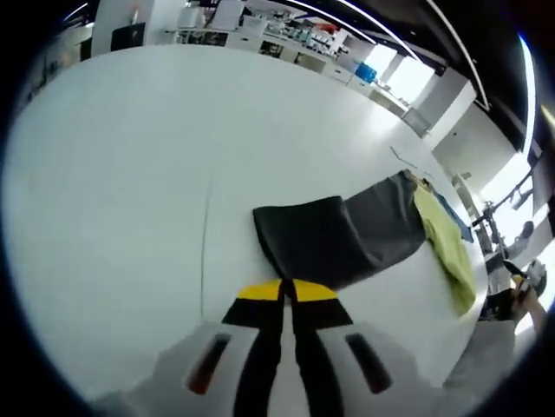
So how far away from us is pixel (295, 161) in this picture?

About 24.1 centimeters.

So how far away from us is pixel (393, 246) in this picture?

About 21.8 centimeters.

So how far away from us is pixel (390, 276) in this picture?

About 18.8 centimeters.

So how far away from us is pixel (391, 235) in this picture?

About 23.0 centimeters.

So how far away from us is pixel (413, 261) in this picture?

About 21.9 centimeters.

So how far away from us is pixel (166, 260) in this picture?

About 11.7 centimeters.

